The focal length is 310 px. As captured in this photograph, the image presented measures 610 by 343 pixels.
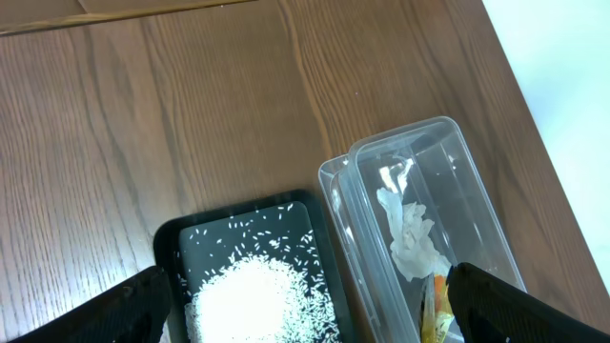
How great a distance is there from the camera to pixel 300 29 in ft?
1.487

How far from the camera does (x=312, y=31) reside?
456 millimetres

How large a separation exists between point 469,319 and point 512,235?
0.457 m

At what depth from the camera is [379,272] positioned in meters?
0.377

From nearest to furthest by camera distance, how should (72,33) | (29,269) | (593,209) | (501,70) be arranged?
(29,269), (72,33), (593,209), (501,70)

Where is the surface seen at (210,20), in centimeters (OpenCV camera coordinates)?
(-13.5, -21.2, 42.9)

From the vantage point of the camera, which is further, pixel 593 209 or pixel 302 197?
pixel 593 209

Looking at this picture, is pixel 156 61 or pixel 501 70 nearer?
pixel 156 61

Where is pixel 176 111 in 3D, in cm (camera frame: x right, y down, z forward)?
(-16.7, -7.7, 39.5)

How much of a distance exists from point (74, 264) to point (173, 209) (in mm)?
118

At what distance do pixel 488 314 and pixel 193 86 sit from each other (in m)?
0.411

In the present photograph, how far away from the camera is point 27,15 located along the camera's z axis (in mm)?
376

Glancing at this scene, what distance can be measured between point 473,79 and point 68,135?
579 mm

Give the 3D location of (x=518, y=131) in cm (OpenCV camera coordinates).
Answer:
(33.8, -6.6, 49.2)

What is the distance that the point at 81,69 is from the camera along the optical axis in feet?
1.261

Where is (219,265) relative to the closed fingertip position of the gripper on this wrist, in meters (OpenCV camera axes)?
(-0.102, 0.076, 0.269)

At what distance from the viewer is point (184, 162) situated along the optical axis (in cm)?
38.4

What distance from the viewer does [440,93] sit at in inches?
18.80

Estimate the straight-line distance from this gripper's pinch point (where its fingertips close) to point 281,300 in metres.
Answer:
0.300

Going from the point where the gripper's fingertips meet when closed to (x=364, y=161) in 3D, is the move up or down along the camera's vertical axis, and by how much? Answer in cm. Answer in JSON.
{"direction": "up", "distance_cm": 4.8}

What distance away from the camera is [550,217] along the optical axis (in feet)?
1.550

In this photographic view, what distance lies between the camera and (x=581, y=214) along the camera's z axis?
470 millimetres

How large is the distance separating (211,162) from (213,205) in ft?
0.178

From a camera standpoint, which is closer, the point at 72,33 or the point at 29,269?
the point at 29,269

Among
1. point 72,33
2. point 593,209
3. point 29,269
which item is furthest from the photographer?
point 593,209

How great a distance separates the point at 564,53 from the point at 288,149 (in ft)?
1.368

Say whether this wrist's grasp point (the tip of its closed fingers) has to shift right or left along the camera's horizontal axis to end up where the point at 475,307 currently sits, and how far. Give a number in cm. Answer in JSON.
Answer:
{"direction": "right", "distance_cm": 4.3}
